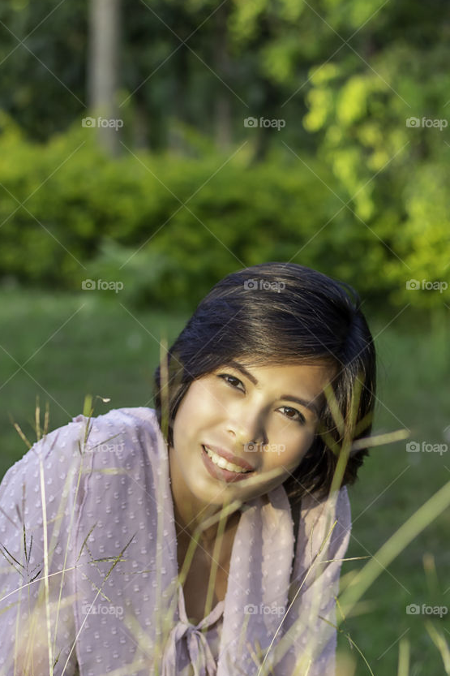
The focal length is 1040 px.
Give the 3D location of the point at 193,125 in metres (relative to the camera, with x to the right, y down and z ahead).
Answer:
(-0.63, -4.20, 20.83)

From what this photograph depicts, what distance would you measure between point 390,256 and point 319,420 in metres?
7.07

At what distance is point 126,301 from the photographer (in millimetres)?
8010

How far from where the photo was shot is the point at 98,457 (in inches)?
65.6

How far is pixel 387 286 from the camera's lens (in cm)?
888

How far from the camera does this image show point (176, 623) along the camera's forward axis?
1.71 meters

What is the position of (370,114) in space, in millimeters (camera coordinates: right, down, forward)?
(1070, -1647, 7790)

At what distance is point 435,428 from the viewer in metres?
5.56

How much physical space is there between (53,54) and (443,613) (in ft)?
46.4

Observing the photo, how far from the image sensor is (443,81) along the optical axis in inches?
293

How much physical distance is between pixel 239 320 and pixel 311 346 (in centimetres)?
12

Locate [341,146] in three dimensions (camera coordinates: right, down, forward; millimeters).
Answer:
(878, -1437, 7931)

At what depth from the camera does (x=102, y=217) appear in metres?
9.15

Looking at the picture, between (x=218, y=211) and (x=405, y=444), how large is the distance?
4.47 m

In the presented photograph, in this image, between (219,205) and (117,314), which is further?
(219,205)

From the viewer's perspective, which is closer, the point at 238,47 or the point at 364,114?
the point at 364,114

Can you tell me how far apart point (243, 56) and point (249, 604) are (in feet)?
57.2

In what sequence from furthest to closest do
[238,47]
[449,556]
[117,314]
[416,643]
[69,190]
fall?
[238,47], [69,190], [117,314], [449,556], [416,643]

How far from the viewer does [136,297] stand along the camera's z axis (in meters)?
8.09

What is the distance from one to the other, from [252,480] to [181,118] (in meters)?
18.0

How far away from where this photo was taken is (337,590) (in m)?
1.48

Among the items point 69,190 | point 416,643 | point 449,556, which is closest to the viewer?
point 416,643
